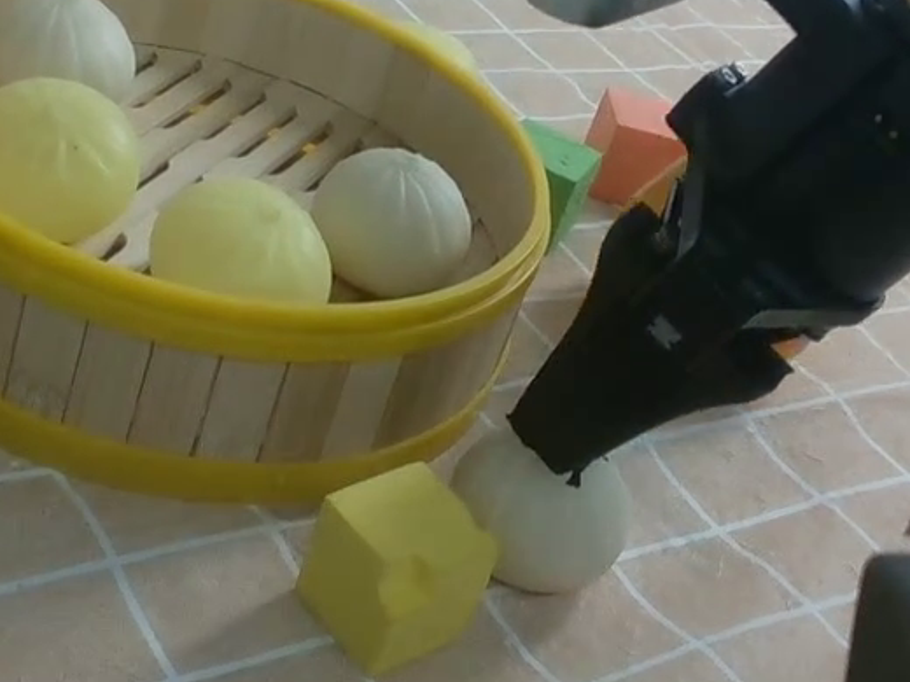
On the horizontal interval spanning the centers of the yellow bun at (42, 137) and the yellow cube at (399, 556), which end, left or right, is the yellow bun at (42, 137) at?
A. left B. right

A

If the yellow cube at (399, 556) started tipping sideways toward the yellow bun at (42, 137), which side of the yellow cube at (399, 556), right or left as the camera sees it, would need a brace?
A. right B. left

B

If a level laser beam moves downward across the image from its top, which of the yellow bun at (42, 137) or the yellow cube at (399, 556) does it cross first?
A. the yellow cube B. the yellow bun

B

